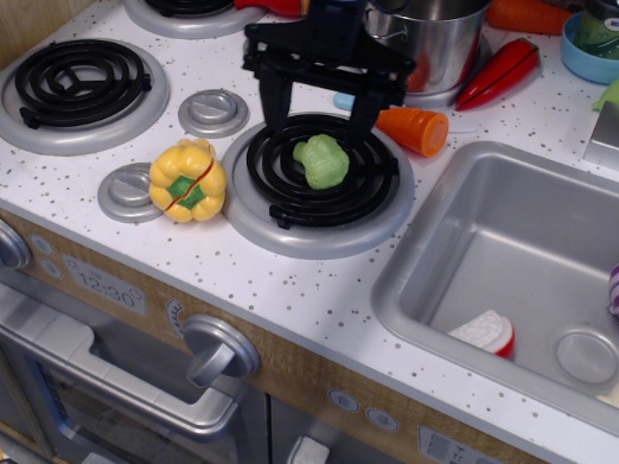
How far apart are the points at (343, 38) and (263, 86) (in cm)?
6.1
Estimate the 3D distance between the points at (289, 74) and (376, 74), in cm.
5.2
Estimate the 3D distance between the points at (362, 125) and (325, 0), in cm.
8.9
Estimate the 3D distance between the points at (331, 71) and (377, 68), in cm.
3.2
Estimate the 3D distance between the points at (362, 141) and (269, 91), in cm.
6.6
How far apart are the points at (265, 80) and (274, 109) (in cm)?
2.3
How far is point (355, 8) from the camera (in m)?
0.387
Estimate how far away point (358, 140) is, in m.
0.450
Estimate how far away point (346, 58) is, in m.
0.412
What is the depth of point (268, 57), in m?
0.430
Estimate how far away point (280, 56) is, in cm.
42.9
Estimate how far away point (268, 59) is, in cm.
42.9
